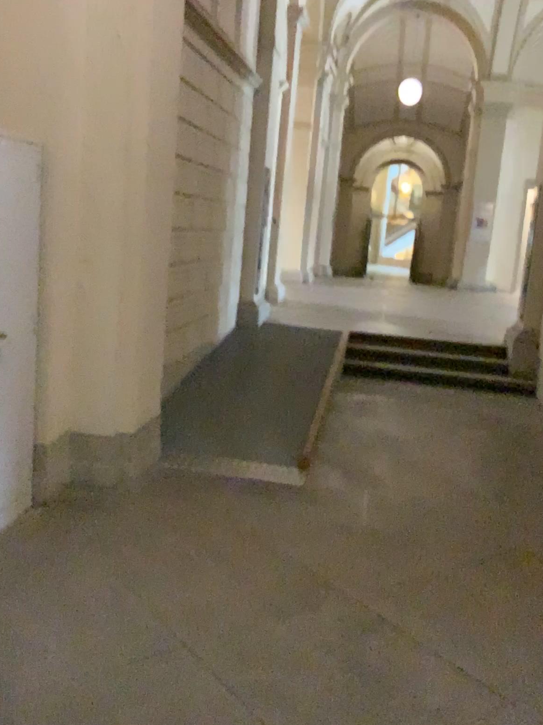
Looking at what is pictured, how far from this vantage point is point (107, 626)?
295cm

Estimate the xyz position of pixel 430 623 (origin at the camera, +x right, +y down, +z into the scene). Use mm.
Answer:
(662, 1086, 3204)

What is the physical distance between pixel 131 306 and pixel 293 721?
2.45 metres

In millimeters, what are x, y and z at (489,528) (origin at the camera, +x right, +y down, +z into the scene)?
(1215, 919, 4254)

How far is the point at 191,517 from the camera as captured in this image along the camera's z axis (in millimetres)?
4061

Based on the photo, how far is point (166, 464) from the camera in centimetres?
480

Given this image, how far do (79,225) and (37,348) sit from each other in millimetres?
679

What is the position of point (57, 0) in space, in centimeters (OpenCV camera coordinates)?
(-105, -178, 362)

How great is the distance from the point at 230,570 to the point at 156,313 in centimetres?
170

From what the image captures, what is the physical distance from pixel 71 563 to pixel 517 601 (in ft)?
6.60

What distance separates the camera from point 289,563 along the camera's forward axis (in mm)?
3616

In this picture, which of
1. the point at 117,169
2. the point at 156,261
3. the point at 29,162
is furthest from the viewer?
the point at 156,261

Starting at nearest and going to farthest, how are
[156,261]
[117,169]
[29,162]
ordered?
[29,162] < [117,169] < [156,261]

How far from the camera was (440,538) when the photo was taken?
4050 millimetres

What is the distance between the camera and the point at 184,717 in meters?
2.44

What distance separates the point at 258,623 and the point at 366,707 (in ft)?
2.01

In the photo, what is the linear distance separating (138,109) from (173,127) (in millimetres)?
377

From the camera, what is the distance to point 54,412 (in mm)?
4062

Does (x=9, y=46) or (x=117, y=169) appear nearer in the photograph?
(x=9, y=46)

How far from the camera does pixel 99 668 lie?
106 inches

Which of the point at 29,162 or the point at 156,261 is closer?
the point at 29,162

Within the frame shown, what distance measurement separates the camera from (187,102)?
15.4 ft
